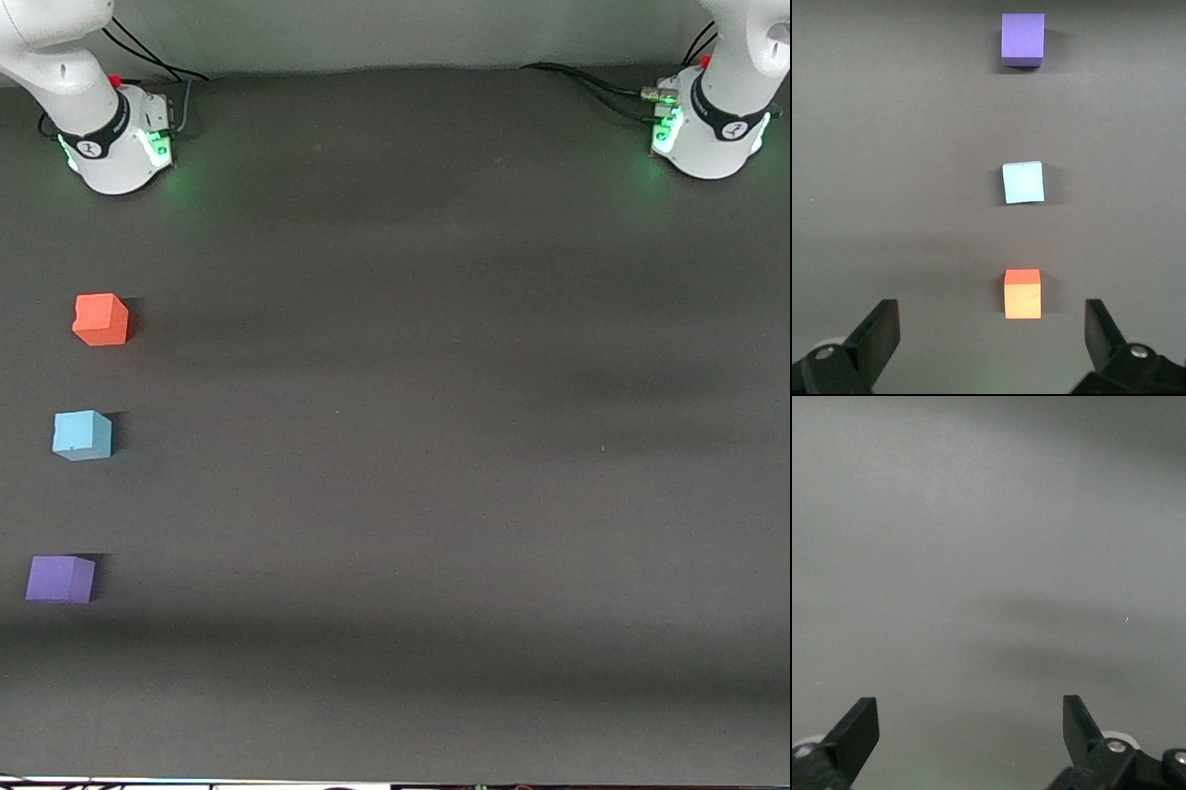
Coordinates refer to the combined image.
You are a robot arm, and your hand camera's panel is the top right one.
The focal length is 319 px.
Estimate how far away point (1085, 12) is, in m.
0.503
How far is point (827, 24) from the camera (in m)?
0.528
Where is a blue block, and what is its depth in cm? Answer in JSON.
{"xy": [1023, 181], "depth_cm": 49.1}
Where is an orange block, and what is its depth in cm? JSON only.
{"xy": [1023, 292], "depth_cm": 52.7}
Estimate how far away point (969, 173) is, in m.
0.559
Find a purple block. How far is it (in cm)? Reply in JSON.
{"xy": [1023, 39], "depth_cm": 45.8}
